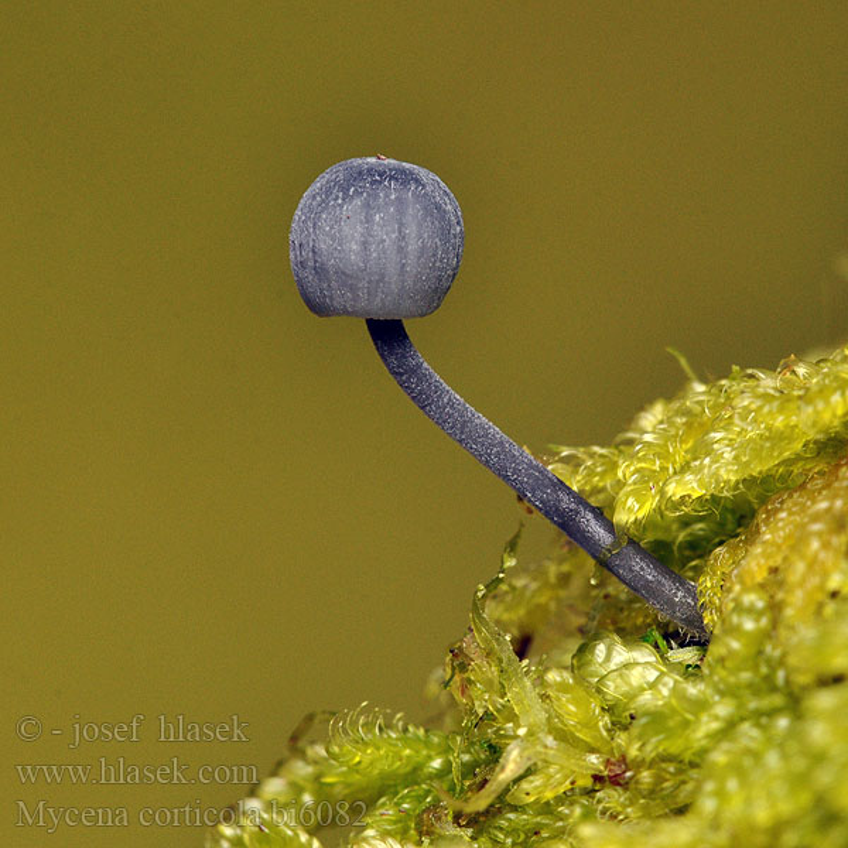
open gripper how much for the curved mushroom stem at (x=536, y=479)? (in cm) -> 0.1 centimetres
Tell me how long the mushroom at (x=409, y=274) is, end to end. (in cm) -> 1.7 centimetres
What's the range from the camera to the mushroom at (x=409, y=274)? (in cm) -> 4.0 centimetres
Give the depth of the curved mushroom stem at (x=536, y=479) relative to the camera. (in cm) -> 4.2 centimetres
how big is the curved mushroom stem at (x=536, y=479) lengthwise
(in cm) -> 1.4 centimetres
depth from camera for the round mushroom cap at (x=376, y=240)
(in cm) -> 4.0 centimetres
